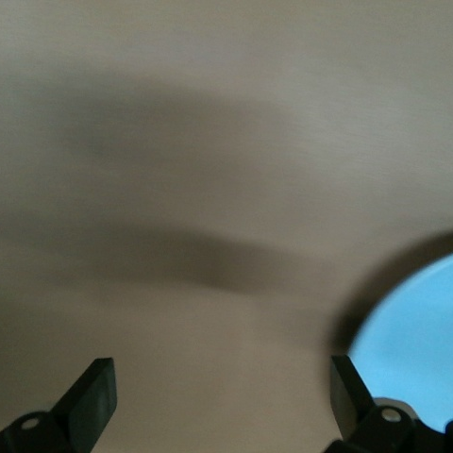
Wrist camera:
- Looking at the gripper, is the blue plate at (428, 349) off to its left or its right?
- right
- In the direction the fingers point, how far is the blue plate ahead of the jaws? A rough figure will do.
- approx. 0.08 m
